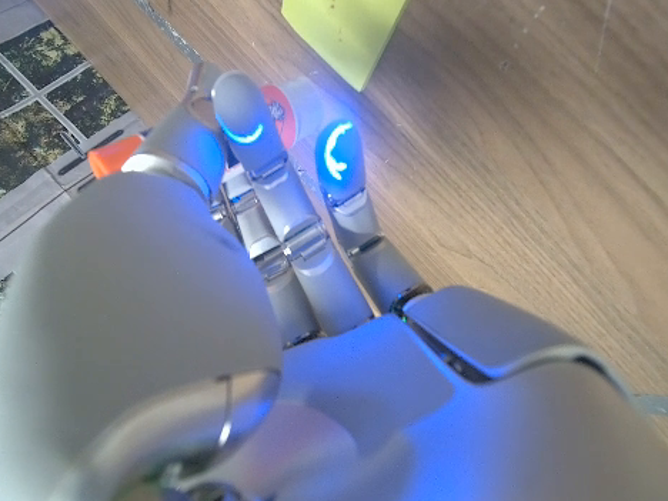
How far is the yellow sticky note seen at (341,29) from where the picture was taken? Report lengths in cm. Around 20.5 cm.
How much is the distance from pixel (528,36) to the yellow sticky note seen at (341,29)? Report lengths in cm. It comes to 10.3 cm.
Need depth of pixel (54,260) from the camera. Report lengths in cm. Maybe 4.6 cm.
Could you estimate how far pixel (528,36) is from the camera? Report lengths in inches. Somewhere near 6.3 in.
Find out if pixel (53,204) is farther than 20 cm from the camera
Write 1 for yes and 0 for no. 1
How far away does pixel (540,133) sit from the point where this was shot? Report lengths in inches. It's about 7.1 in away.
